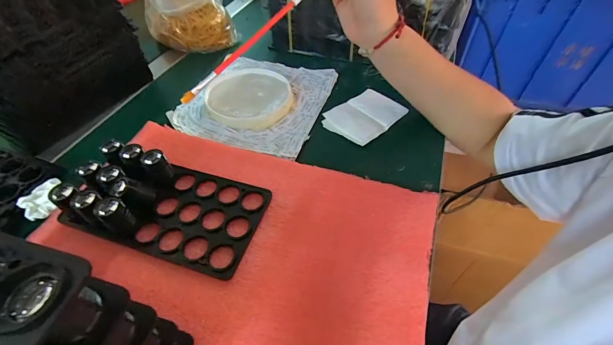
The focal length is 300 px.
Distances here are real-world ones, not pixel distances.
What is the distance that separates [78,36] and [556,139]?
1.791ft

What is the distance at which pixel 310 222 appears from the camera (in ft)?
0.974

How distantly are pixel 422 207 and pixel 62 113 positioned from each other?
437mm

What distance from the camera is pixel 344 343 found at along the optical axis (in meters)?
0.228

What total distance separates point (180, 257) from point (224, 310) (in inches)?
2.59

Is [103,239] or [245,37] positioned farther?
[245,37]

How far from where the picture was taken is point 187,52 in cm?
52.1

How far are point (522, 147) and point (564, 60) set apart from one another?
0.648 metres

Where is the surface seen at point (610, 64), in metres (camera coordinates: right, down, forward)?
(0.735, -0.261, 0.724)

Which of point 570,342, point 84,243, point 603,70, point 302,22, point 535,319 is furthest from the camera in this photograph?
point 603,70

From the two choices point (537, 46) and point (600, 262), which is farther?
point (537, 46)

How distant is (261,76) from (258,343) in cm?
35.7

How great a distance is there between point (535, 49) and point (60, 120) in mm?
983

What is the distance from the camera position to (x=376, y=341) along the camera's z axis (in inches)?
8.93

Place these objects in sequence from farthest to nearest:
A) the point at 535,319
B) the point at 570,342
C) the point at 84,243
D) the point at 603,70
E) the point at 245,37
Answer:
the point at 603,70 → the point at 245,37 → the point at 84,243 → the point at 535,319 → the point at 570,342

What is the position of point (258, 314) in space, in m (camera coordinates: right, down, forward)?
(-0.039, 0.116, 0.244)

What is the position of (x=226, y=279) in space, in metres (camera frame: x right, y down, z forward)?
(-0.071, 0.094, 0.263)

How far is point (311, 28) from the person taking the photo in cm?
47.0

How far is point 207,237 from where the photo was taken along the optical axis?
286 millimetres

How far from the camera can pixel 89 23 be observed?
0.376 meters

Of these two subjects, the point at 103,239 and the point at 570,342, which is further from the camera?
the point at 103,239

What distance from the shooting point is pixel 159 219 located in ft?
0.973

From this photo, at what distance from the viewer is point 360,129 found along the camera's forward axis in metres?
0.383
